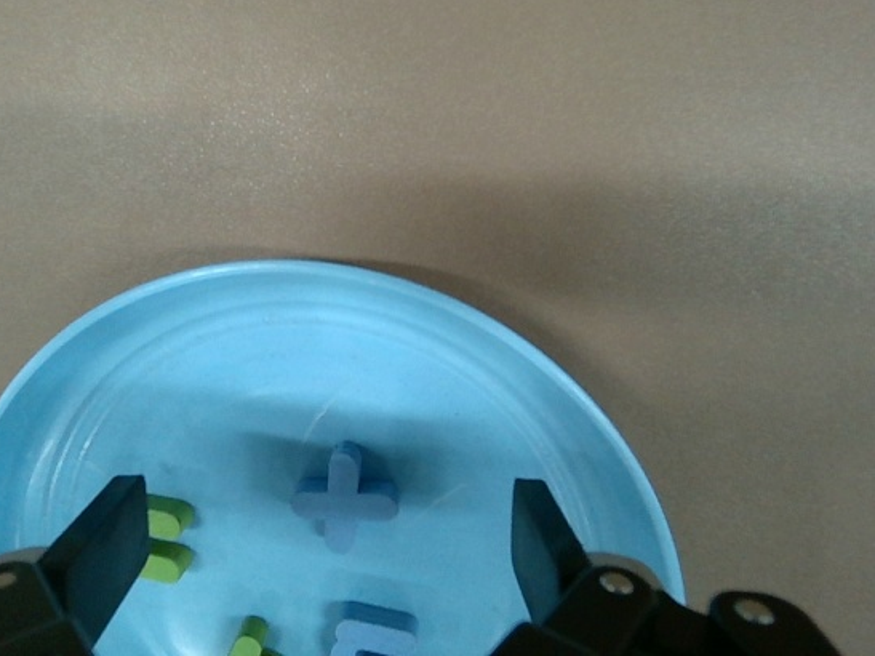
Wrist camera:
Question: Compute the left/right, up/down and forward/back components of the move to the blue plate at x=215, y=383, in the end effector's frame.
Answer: Left 3.4 cm / up 3.0 cm / forward 1.8 cm.

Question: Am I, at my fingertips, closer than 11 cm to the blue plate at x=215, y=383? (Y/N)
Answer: Y.

